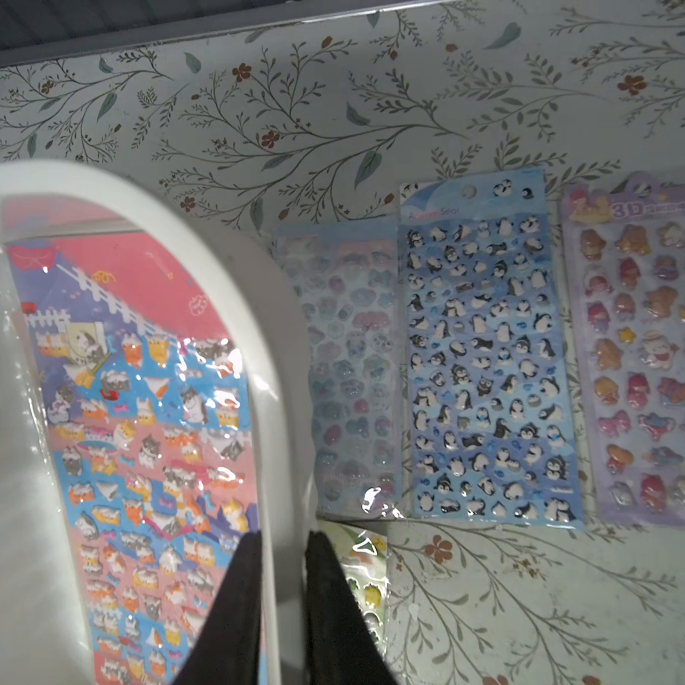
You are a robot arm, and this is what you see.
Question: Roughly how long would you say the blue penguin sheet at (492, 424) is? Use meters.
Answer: Maybe 0.219 meters.

